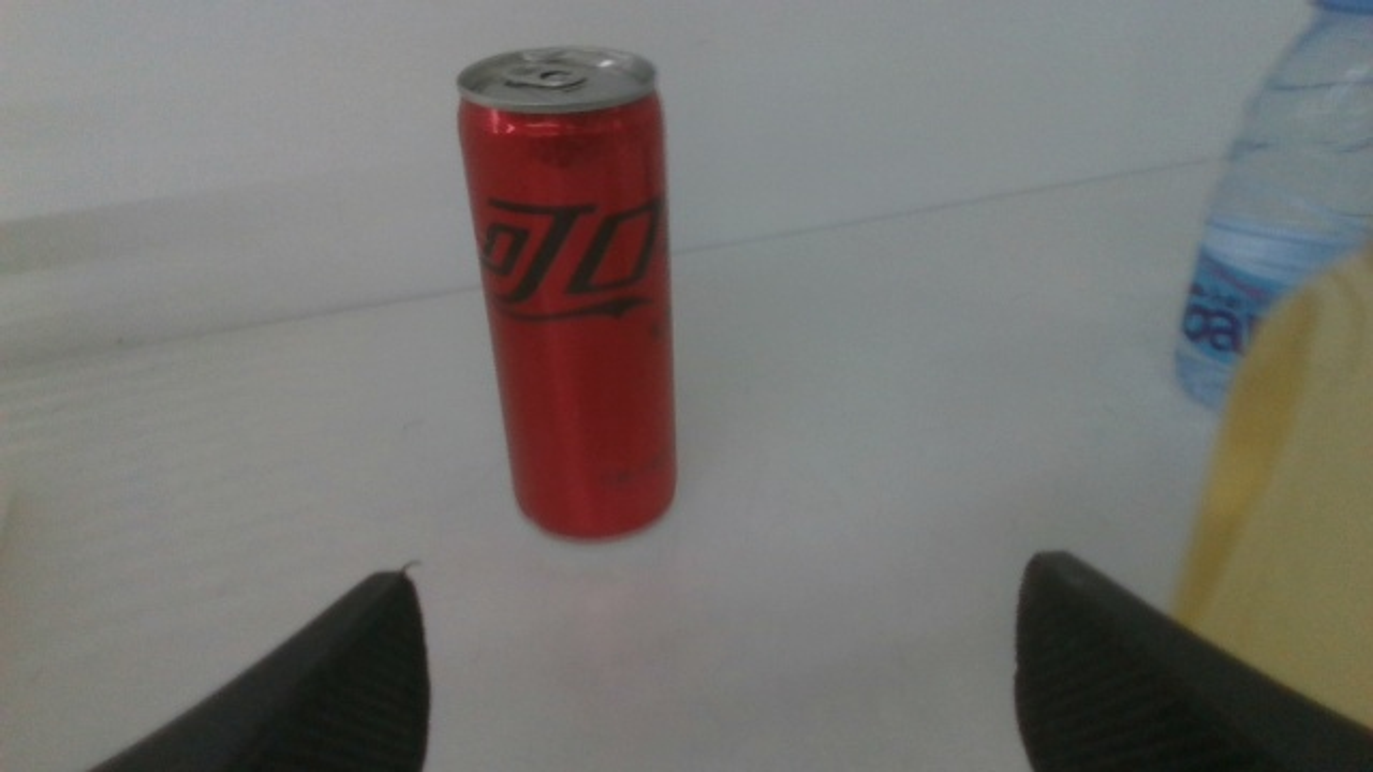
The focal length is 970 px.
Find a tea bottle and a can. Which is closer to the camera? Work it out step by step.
Tea bottle: at (1288, 515), depth: about 18.8 cm
Can: at (571, 290), depth: about 26.4 cm
Depths: 18.8 < 26.4
Answer: tea bottle
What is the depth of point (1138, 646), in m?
0.09
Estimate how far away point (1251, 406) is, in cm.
20.5
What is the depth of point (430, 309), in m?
0.48
